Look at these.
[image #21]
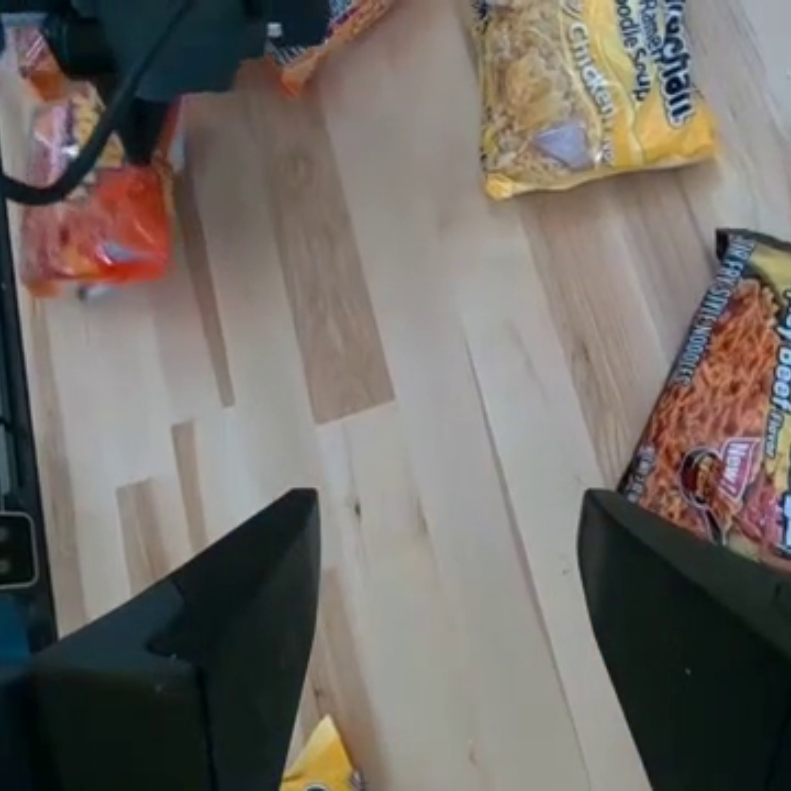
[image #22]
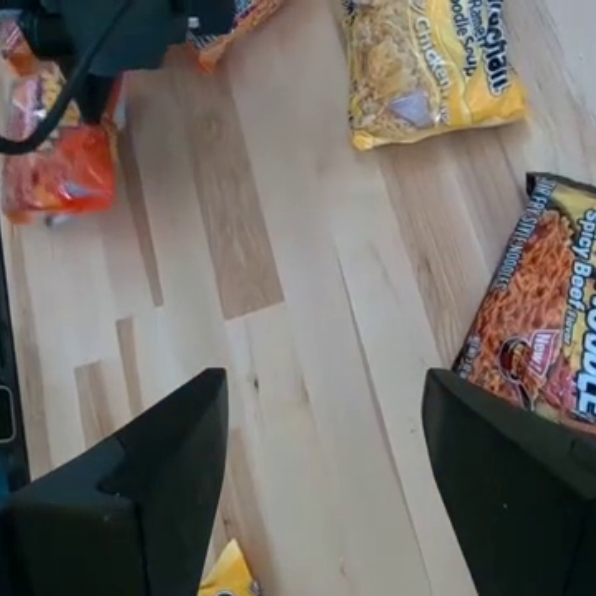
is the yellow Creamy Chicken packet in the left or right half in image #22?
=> right
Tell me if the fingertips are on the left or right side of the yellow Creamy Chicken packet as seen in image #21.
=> left
